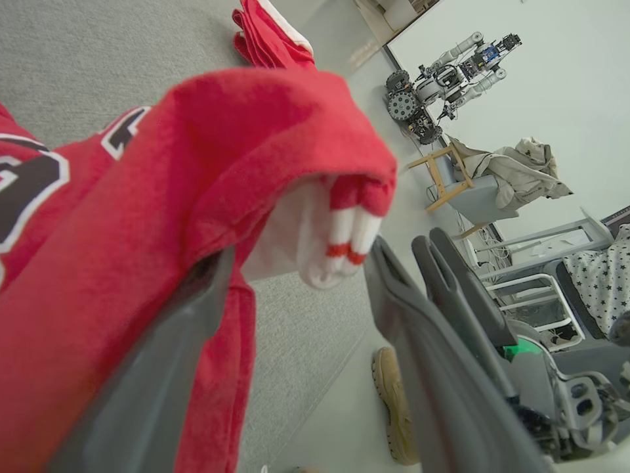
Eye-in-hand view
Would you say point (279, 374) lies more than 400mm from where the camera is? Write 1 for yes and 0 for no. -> 0
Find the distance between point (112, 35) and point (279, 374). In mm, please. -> 281mm.
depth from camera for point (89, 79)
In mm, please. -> 185mm.
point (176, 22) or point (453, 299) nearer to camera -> Point (453, 299).
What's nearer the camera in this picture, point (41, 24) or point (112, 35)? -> Point (41, 24).
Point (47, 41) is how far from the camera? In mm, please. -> 171mm.
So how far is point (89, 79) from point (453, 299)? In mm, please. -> 275mm.
